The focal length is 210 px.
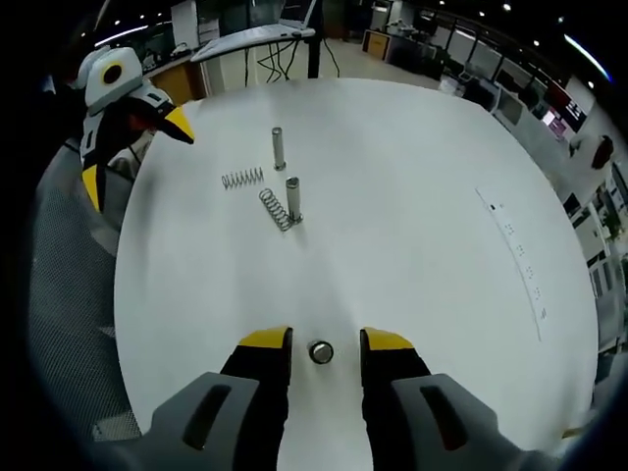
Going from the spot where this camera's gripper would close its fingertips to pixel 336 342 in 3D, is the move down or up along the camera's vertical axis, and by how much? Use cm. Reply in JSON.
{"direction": "down", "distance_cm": 2.9}

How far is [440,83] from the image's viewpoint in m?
3.034

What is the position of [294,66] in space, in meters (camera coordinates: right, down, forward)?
(-0.407, -2.635, 2.311)

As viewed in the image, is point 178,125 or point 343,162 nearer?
point 178,125

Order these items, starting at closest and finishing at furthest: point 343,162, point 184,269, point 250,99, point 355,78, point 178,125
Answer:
1. point 178,125
2. point 184,269
3. point 343,162
4. point 250,99
5. point 355,78

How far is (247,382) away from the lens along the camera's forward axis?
0.061 metres

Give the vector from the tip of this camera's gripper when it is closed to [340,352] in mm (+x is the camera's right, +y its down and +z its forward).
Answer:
(13, 38, 39)

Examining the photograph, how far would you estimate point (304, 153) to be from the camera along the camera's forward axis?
10.86 inches

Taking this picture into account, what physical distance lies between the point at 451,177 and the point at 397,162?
10.2 centimetres

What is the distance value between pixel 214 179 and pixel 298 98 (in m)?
0.266

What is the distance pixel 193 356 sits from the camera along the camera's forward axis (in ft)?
0.484

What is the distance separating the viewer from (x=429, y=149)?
315mm

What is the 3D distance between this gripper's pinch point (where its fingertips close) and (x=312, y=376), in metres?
0.064

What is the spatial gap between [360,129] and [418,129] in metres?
0.138

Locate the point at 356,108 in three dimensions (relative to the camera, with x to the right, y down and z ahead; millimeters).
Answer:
(71, -269, 359)

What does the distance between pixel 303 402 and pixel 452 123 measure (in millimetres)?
628

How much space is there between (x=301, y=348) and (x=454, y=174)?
347mm

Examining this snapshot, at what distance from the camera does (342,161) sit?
0.274m

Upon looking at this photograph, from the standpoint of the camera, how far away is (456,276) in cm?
20.6

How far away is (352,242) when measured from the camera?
0.709ft

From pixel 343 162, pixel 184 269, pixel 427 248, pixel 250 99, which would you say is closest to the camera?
pixel 184 269

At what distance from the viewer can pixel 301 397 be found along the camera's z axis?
0.143 metres

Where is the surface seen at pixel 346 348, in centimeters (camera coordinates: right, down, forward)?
(2.2, 9.7, 16.7)

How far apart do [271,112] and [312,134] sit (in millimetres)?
115

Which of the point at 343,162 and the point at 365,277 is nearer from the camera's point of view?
the point at 365,277

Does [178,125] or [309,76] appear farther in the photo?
[309,76]

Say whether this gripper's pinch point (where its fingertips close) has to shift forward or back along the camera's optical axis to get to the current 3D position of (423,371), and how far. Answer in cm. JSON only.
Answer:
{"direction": "back", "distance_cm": 6.1}
